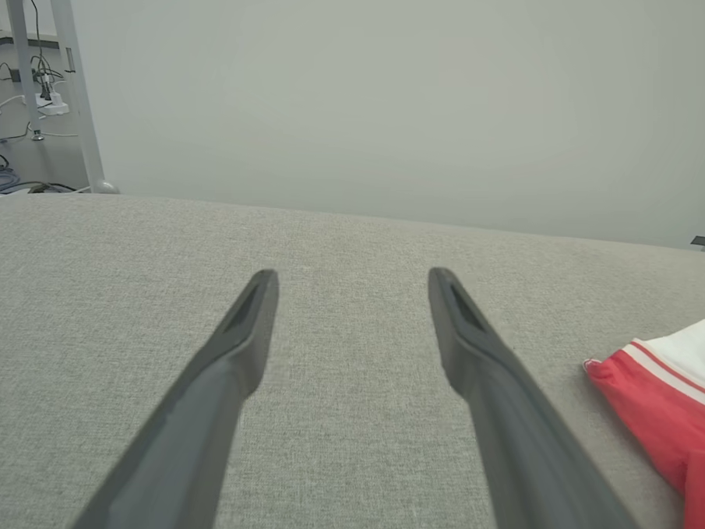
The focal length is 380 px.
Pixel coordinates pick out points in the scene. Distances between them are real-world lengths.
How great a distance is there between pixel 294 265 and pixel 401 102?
0.374 m

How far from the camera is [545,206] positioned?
710 millimetres

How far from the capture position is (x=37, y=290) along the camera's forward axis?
26.8cm

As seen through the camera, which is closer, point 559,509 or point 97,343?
point 559,509

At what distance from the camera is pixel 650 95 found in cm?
59.3

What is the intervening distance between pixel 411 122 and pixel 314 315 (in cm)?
43.0

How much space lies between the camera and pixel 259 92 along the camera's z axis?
22.19 inches

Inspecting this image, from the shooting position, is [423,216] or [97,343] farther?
[423,216]

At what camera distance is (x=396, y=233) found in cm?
42.2

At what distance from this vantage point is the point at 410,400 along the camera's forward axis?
24.4 cm

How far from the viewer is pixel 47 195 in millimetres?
398

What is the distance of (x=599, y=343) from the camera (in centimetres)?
31.6

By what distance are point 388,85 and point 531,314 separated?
0.402 metres

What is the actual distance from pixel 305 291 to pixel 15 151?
1.513 metres

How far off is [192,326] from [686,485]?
0.308 metres

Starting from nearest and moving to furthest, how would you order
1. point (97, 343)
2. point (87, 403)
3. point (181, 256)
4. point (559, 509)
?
point (559, 509) < point (87, 403) < point (97, 343) < point (181, 256)

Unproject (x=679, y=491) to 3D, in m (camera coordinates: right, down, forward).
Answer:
(0.193, 0.135, 0.223)

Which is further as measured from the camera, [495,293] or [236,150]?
[236,150]

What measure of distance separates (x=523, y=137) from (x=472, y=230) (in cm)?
26.6

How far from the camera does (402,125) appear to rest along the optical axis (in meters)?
0.605

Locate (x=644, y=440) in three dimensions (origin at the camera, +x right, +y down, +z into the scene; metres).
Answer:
(0.180, 0.109, 0.236)

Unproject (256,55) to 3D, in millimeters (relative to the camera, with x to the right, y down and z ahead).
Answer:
(-138, -302, 532)

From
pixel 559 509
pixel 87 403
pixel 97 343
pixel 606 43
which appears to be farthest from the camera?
pixel 606 43
